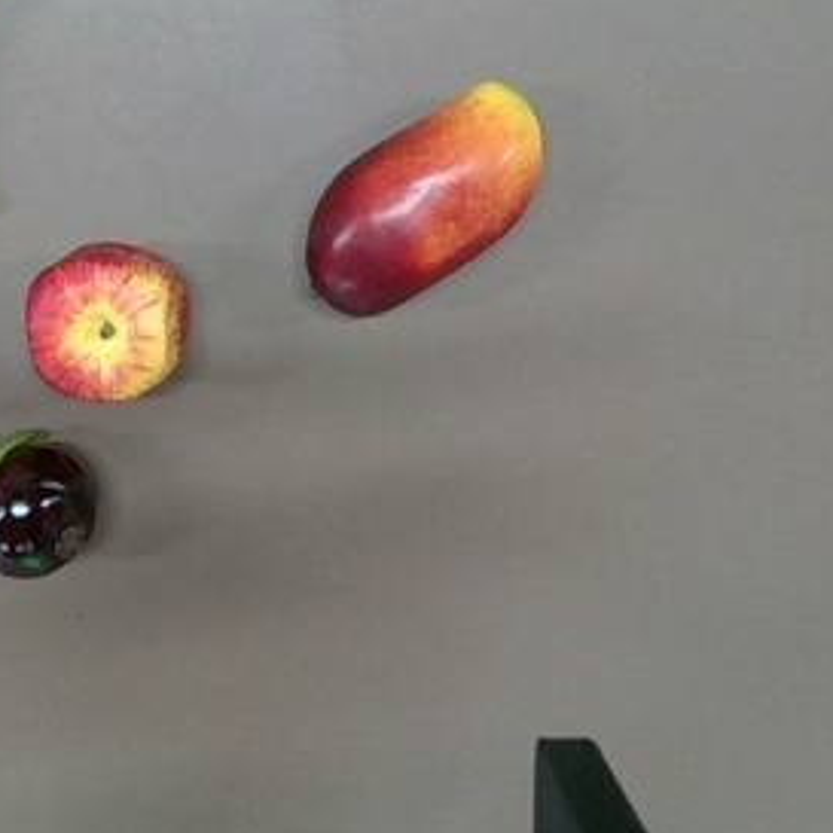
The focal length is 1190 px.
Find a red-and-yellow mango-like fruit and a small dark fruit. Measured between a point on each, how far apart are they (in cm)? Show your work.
Red-and-yellow mango-like fruit: pixel (437, 190), depth ≈ 49.4 cm
Small dark fruit: pixel (32, 492), depth ≈ 52.4 cm
Gap across the image ≈ 21.8 cm
Depth gap = 52.4 − 49.4 = 3.0 cm
Total distance = √(gap across the image² + depth gap²) = √(21.8² + 3.0²) = 22.0 cm
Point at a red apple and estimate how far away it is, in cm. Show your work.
Pixel: (108, 309)
Opposite edges: (28, 321), (187, 321)
Apparent size = 187 − 28 = 159 px
True size ≈ 6.6 cm
Depth = focal length × true size / apparent size = 1190 × 6.6 / 159 = 49.4 cm
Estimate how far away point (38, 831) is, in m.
0.608
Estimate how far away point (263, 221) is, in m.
0.548
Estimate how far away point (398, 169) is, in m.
0.498
